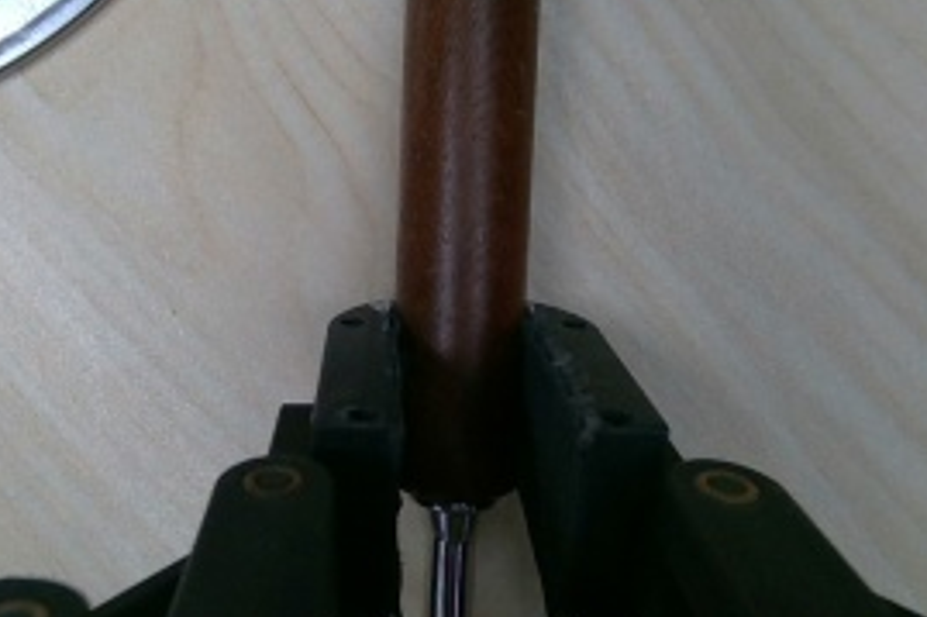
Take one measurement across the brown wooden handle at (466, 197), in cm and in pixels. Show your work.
Actual span ≈ 1.5 cm
Edge pixels: (402, 194), (529, 200)
Span in pixels = √((529 - 402)² + (200 - 194)²) = 127 px
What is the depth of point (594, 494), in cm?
7.0
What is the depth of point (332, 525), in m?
0.064
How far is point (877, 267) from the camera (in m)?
0.113
